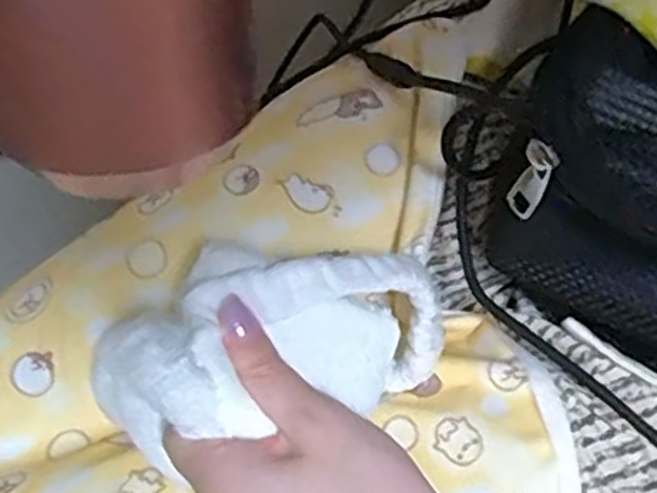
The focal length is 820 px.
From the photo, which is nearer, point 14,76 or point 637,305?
point 14,76

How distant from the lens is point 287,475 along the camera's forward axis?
0.262 metres

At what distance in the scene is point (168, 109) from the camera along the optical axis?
0.212 m

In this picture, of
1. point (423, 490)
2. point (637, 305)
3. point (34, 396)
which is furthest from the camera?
point (34, 396)

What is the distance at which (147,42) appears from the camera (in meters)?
0.204

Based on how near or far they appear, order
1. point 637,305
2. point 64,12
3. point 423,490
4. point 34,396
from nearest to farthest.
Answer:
1. point 64,12
2. point 423,490
3. point 637,305
4. point 34,396

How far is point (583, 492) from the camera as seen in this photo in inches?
12.53

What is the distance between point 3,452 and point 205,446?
0.142 m

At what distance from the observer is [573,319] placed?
1.125 feet

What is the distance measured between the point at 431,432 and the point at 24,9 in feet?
0.719

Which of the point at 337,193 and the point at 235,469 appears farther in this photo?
the point at 337,193

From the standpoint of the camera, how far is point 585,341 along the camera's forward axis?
0.339m

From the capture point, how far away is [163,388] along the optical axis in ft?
0.898

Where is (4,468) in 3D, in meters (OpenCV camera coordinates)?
(-0.141, 0.097, 0.366)

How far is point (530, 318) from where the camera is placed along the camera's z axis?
36.4cm

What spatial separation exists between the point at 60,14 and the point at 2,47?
17mm

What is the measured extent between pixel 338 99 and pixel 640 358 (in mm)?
181

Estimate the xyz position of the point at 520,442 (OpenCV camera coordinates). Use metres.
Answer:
(0.076, 0.077, 0.320)

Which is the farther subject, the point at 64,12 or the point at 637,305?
the point at 637,305

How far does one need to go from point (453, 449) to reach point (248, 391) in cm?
9.4

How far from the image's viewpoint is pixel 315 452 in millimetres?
264

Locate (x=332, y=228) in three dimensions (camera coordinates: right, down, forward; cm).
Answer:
(0.2, -0.8, 38.0)

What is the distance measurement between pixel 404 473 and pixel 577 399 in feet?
0.348
